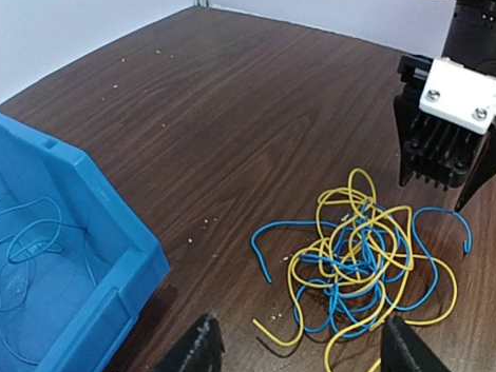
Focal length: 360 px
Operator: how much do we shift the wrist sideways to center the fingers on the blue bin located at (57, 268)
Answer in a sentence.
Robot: The arm's lateral step to align the jaws with the blue bin located at (57, 268) is 19.1 centimetres left.
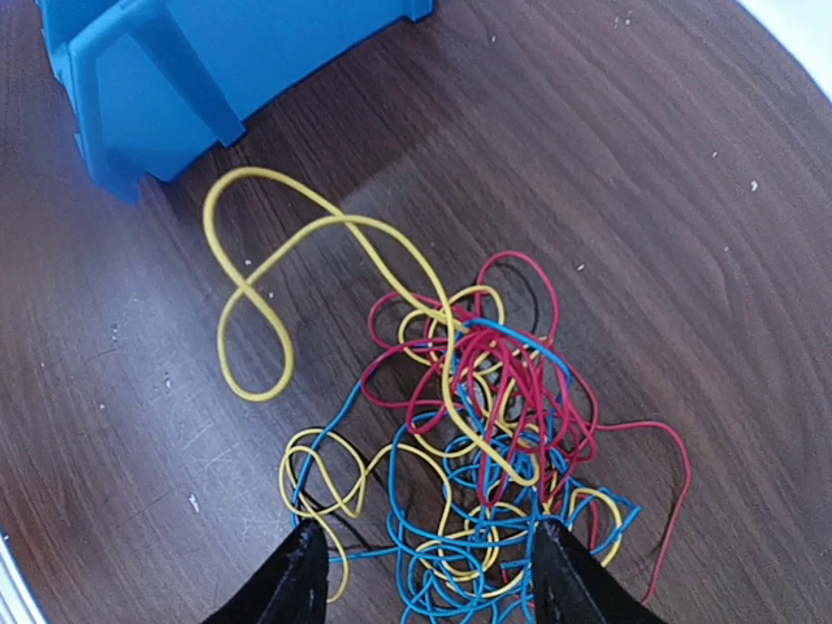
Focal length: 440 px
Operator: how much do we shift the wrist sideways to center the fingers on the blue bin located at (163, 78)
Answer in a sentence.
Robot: The arm's lateral step to align the jaws with the blue bin located at (163, 78) is 11.9 centimetres left.
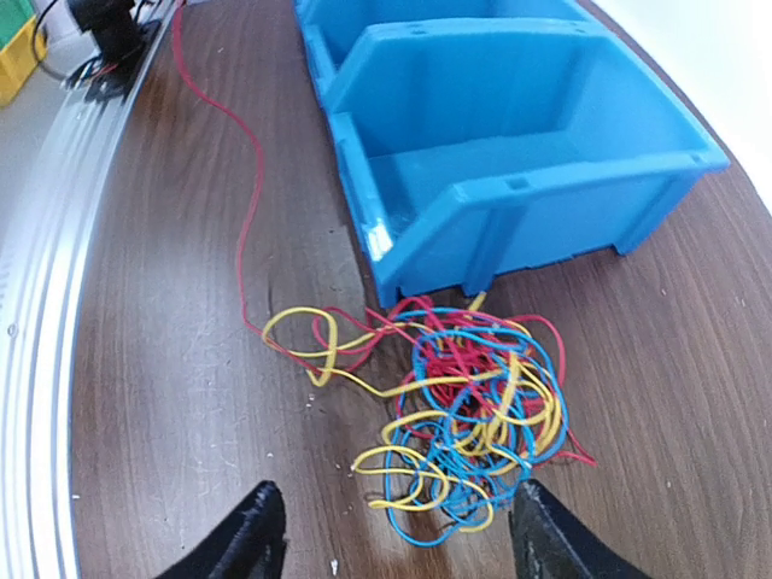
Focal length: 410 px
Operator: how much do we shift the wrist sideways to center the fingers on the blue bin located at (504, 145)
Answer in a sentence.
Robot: The arm's lateral step to align the jaws with the blue bin located at (504, 145) is 9.7 centimetres right.
